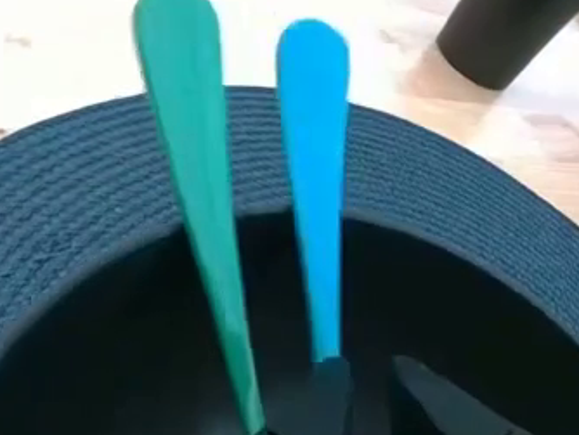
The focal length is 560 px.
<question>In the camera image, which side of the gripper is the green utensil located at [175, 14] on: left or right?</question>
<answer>left</answer>
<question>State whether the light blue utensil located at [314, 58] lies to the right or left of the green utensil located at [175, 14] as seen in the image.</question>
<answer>right</answer>
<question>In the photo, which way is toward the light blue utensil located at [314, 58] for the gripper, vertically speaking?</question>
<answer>up</answer>
